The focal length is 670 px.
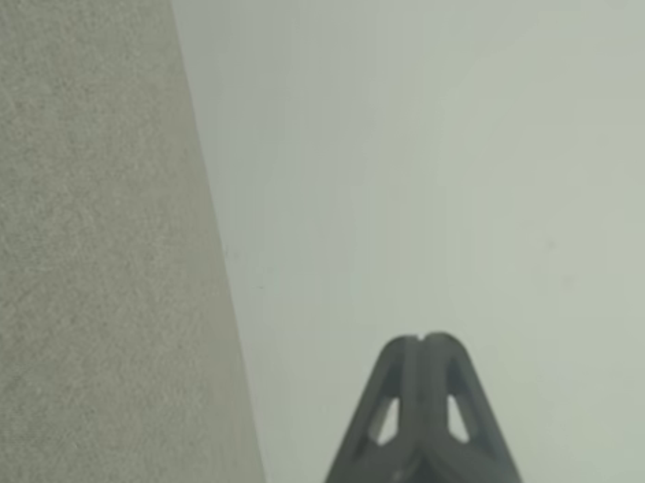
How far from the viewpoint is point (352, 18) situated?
589 millimetres

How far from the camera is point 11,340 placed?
0.232 metres

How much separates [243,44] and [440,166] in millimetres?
202

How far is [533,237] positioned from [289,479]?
44.2 cm

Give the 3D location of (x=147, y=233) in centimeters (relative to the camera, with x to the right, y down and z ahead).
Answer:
(-7.9, -0.3, 32.8)

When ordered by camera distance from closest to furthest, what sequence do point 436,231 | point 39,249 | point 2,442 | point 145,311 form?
point 2,442 → point 39,249 → point 145,311 → point 436,231

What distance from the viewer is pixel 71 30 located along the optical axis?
275 mm

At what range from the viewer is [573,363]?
0.702 metres

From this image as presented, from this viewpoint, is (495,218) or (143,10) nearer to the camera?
(143,10)

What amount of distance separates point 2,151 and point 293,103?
41.5 centimetres

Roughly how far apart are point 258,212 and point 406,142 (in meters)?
0.164

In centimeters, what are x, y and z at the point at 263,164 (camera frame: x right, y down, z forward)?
(-5.5, -7.1, 66.5)

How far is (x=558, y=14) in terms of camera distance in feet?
1.816

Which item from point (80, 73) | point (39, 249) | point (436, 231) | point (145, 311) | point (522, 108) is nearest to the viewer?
point (39, 249)

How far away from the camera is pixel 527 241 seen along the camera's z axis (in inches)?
25.52

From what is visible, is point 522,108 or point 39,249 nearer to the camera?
point 39,249

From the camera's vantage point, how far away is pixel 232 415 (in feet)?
1.416

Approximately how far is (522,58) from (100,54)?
0.390 metres

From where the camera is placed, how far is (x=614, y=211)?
619 mm

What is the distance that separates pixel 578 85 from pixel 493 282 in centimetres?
21.3

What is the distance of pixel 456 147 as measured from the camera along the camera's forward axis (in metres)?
0.620

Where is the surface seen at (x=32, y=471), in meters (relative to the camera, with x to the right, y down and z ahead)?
(-0.098, 0.079, 0.240)

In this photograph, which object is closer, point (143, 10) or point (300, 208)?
point (143, 10)
